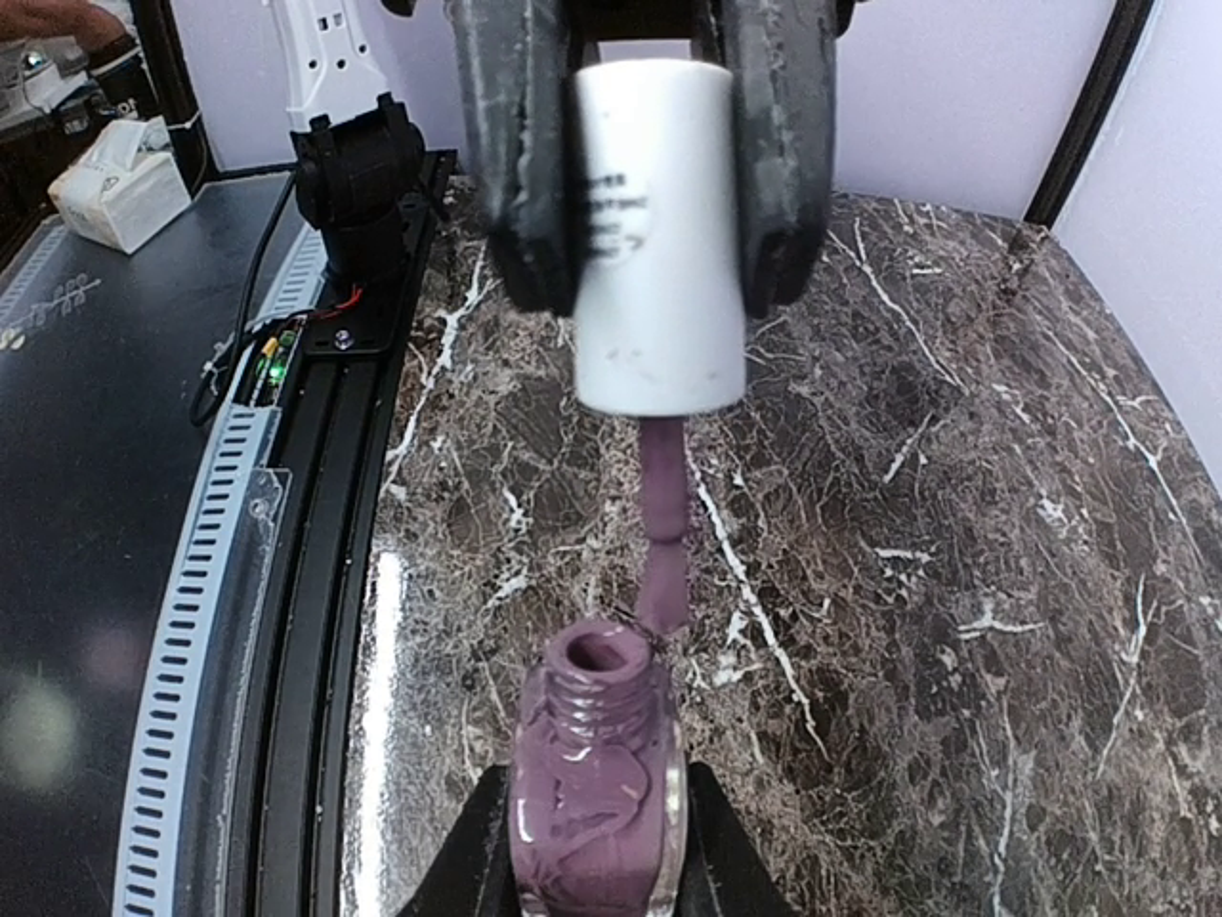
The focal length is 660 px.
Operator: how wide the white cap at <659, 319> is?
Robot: 1.2 cm
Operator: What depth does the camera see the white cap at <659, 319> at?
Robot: 5.2 cm
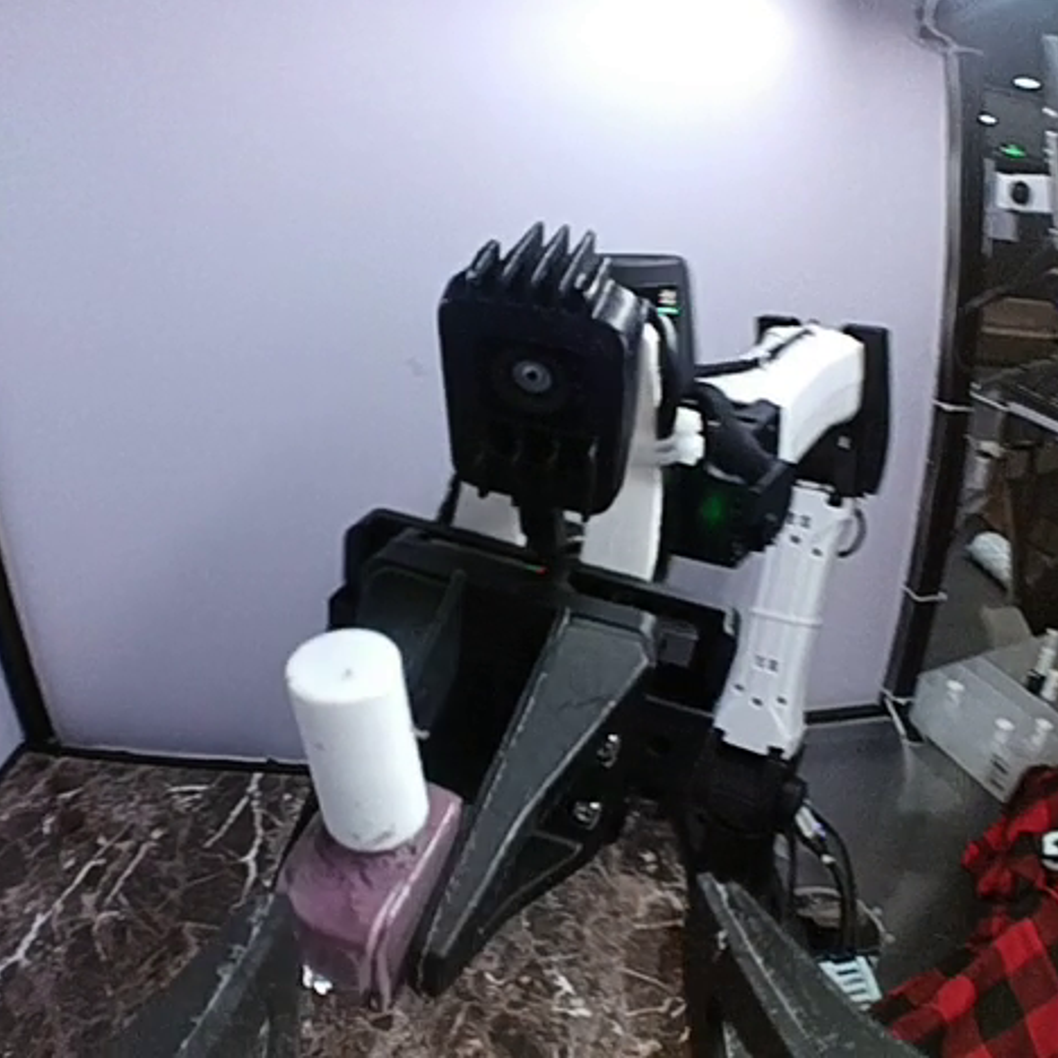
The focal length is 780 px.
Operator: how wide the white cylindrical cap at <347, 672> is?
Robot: 1.5 cm
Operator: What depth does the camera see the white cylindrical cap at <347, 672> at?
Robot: 9.8 cm
